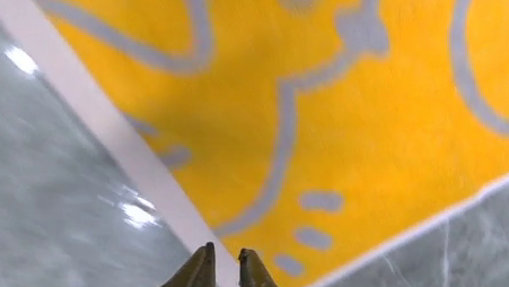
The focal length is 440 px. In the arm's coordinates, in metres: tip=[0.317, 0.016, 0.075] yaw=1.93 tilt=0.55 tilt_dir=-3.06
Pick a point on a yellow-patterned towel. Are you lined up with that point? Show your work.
Yellow-patterned towel: pixel (332, 86)
Going straight down, the gripper lands at: (211, 194)
Offset right in the image ≈ 0.055 m
Offset up in the image ≈ 0.050 m
Image right, in the arm's axes = (cos(yaw), sin(yaw)) = (cos(1.93), sin(1.93)) = (-0.352, 0.936)
Image up, in the arm's axes = (-sin(yaw), cos(yaw)) = (-0.936, -0.352)
Move = offset right × image right + offset up × image up = 0.055 × (-0.352, 0.936) + 0.050 × (-0.936, -0.352) = (-0.066, 0.034) m
Goal = tip + move = (0.317, 0.016) + (-0.066, 0.034) = (0.251, 0.050) m
Distance to move = √((-0.066)² + 0.034²) = 0.074 m
Lined up (within 0.02 m)? 0.074 ≥ 0.02, so no
